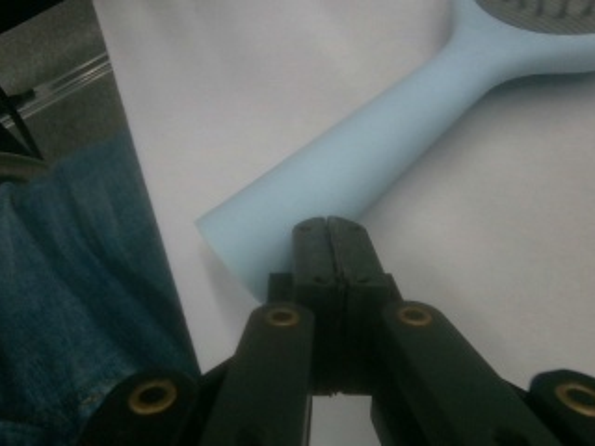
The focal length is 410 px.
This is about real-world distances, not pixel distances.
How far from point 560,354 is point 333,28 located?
14.6 centimetres

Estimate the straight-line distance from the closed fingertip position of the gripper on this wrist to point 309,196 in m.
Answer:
0.014

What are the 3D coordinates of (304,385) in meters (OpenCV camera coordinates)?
(0.001, 0.022, 0.055)

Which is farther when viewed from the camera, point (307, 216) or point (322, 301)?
point (307, 216)

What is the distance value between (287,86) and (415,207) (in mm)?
74

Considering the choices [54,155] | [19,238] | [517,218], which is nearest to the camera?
[517,218]

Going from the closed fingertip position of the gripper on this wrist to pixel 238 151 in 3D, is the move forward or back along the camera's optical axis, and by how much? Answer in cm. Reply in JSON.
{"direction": "forward", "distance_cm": 4.7}

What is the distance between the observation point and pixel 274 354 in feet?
0.202

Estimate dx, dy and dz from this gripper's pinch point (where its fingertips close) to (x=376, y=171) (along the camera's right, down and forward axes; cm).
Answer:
(1.8, -2.2, 1.3)

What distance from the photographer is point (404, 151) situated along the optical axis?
0.134 m

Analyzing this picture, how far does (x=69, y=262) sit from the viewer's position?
20.8 centimetres

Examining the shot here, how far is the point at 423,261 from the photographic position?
0.429ft

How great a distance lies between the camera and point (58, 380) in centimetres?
18.3

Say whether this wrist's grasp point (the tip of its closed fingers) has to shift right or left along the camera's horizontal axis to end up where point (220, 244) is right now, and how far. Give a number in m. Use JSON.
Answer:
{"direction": "left", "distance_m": 0.027}

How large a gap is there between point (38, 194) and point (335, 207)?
19.5 cm

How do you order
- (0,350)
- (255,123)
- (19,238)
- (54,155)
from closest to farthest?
1. (255,123)
2. (0,350)
3. (19,238)
4. (54,155)

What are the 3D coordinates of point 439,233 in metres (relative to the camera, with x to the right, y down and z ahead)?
(0.047, 0.003, 0.133)

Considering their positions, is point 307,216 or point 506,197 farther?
point 506,197

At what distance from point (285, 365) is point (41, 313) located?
0.186 meters

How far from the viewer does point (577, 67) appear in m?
0.138

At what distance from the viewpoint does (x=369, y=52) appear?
0.165 metres

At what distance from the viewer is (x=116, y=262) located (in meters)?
0.205

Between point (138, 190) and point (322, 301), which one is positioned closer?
point (322, 301)

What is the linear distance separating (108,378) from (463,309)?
0.152 metres

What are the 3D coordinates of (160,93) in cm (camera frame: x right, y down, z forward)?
(-6.1, -5.7, 17.8)

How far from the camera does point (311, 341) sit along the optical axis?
0.211 feet

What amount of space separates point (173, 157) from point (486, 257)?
0.121m
